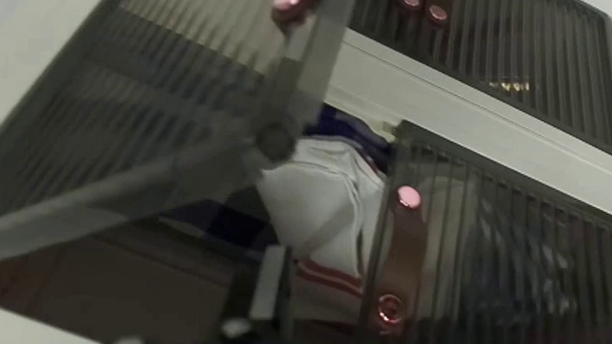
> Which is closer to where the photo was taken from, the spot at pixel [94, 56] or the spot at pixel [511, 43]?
the spot at pixel [94, 56]
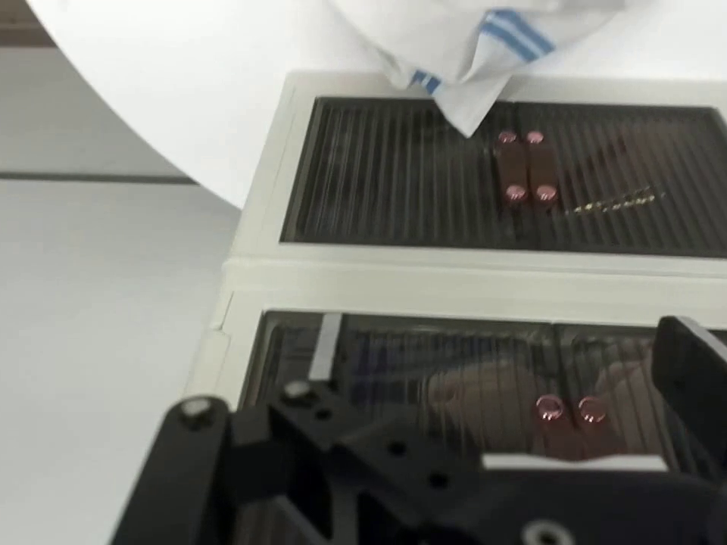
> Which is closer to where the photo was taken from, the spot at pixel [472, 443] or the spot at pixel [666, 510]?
the spot at pixel [666, 510]
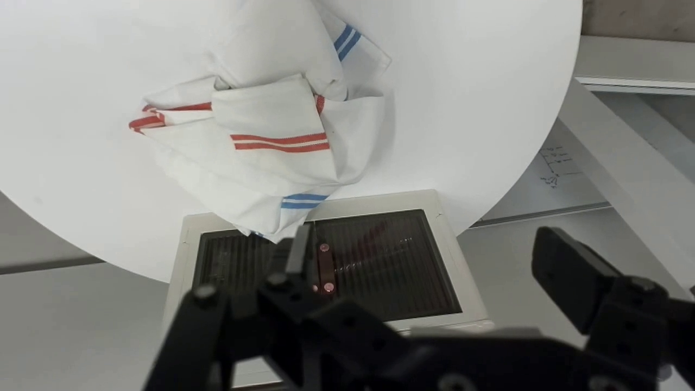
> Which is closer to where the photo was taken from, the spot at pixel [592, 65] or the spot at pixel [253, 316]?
the spot at pixel [253, 316]
